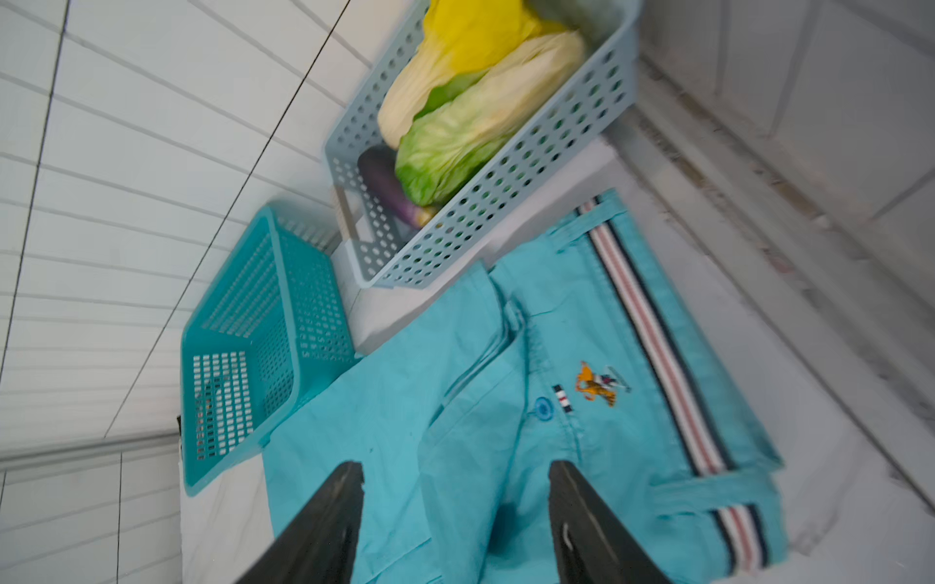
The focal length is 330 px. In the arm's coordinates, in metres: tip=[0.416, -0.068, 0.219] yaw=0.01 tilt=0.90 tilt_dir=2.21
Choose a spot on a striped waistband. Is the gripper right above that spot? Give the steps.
Striped waistband: at (652, 344)
Spot straight below the gripper: (599, 419)
Gap right in the image ~ 0.036 m
Gap up in the image ~ 0.044 m
Image right, in the arm's axes = (cos(yaw), sin(yaw)) = (cos(0.01), sin(0.01)) = (1.000, 0.010)
Image up, in the arm's axes = (-sin(yaw), cos(yaw)) = (-0.010, 1.000)
Move = gap right * image right + gap up * image up = 0.036 * (1.000, 0.010) + 0.044 * (-0.010, 1.000) = (0.036, 0.044) m
Goal = tip + move = (0.416, -0.068) + (0.036, 0.044) = (0.452, -0.024) m
Distance to move = sqrt(0.036**2 + 0.044**2) = 0.057 m
Lined up (within 0.02 m)? 0.057 >= 0.02, so no
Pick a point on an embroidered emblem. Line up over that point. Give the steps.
Embroidered emblem: at (598, 383)
Spot straight below the gripper: (599, 419)
Gap right in the image ~ 0.001 m
Gap up in the image ~ 0.022 m
Image right, in the arm's axes = (cos(yaw), sin(yaw)) = (cos(0.01), sin(0.01)) = (1.000, 0.010)
Image up, in the arm's axes = (-sin(yaw), cos(yaw)) = (-0.010, 1.000)
Move = gap right * image right + gap up * image up = 0.001 * (1.000, 0.010) + 0.022 * (-0.010, 1.000) = (0.001, 0.022) m
Goal = tip + move = (0.416, -0.068) + (0.001, 0.022) = (0.417, -0.046) m
Distance to move = sqrt(0.001**2 + 0.022**2) = 0.022 m
Already lined up (within 0.02 m)? 0.022 >= 0.02, so no
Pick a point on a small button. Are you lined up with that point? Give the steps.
Small button: at (543, 407)
Spot straight below the gripper: (599, 419)
Gap right in the image ~ -0.043 m
Gap up in the image ~ 0.003 m
Image right, in the arm's axes = (cos(yaw), sin(yaw)) = (cos(0.01), sin(0.01)) = (1.000, 0.010)
Image up, in the arm's axes = (-sin(yaw), cos(yaw)) = (-0.010, 1.000)
Move = gap right * image right + gap up * image up = -0.043 * (1.000, 0.010) + 0.003 * (-0.010, 1.000) = (-0.043, 0.003) m
Goal = tip + move = (0.416, -0.068) + (-0.043, 0.003) = (0.373, -0.065) m
Distance to move = sqrt((-0.043)**2 + 0.003**2) = 0.043 m
Lined up (within 0.02 m)? 0.043 >= 0.02, so no
